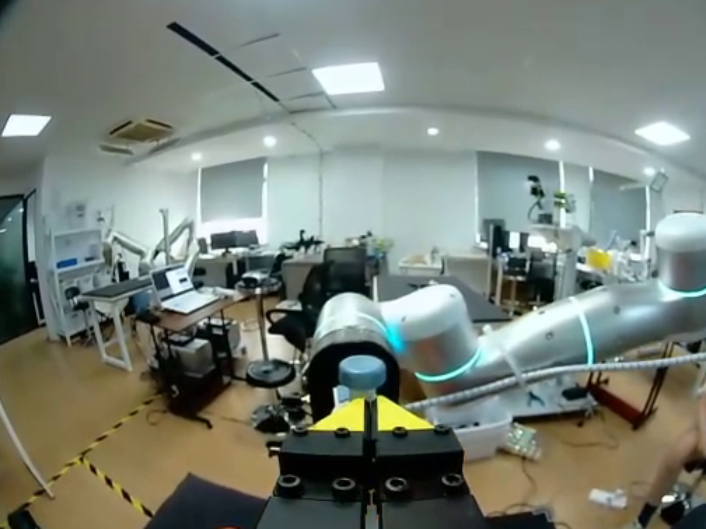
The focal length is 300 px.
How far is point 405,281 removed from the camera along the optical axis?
7.583ft

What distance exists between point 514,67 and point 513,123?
1.261 m

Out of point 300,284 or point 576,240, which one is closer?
point 576,240

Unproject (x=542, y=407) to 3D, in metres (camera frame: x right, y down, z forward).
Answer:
(1.226, 0.911, 1.471)

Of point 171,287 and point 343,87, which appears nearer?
point 171,287

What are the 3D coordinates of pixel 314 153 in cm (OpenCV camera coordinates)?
(-68.2, -195.0, 491.8)

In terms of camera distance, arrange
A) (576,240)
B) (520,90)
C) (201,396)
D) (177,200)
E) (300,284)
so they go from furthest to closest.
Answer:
(177,200) > (300,284) > (520,90) > (201,396) > (576,240)

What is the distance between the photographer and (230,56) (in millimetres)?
1788

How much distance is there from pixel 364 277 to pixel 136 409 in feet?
7.905

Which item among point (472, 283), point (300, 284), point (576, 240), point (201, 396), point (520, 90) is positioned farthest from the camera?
point (472, 283)

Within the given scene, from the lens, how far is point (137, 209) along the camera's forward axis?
13.463 feet

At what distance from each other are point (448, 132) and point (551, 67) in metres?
2.089

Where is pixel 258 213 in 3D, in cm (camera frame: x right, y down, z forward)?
(-173.9, -95.7, 524.1)

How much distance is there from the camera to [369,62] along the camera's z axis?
6.914 feet

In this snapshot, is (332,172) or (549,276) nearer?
(549,276)

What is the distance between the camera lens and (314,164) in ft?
16.213

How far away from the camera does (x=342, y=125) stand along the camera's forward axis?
3.598 metres

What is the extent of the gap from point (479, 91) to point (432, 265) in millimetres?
1986

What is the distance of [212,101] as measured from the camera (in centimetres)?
258.2

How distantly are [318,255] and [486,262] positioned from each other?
2.699m

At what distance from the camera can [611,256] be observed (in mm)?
2645

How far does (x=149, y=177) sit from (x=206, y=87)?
10.042ft

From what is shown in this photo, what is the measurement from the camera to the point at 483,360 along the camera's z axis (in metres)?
0.336
